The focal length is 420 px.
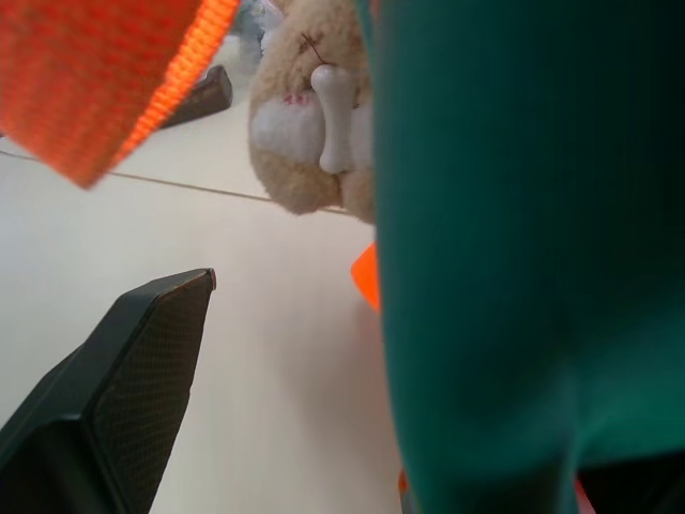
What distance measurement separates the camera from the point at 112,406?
0.059 meters

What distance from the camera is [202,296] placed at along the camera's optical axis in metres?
0.098

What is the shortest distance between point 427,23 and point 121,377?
0.062 metres

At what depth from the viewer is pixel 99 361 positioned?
6.2 cm

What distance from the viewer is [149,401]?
67mm

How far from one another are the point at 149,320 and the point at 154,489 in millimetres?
29

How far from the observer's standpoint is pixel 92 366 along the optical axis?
0.201 feet

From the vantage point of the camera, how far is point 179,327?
3.18 inches

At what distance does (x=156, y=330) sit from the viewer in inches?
2.78

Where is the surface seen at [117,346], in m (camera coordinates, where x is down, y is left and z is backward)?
(0.014, 0.033, -0.064)

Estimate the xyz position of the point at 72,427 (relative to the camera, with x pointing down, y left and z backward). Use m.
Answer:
(0.022, 0.034, -0.054)

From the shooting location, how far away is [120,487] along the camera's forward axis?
60 mm

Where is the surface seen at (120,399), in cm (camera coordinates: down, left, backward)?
(2.1, 3.1, -6.0)

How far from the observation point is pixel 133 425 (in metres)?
0.063
